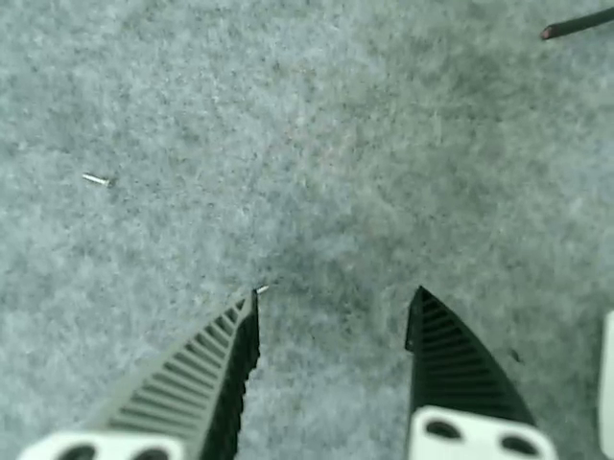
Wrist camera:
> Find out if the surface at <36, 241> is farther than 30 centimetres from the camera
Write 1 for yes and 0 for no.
0
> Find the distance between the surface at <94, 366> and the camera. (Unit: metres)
around 0.124 metres
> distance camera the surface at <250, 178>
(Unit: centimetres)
around 12.2 centimetres
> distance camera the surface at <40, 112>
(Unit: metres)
around 0.118 metres
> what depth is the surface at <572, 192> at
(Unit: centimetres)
around 12.6 centimetres
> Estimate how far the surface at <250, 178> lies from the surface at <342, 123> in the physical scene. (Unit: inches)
around 1.2 inches
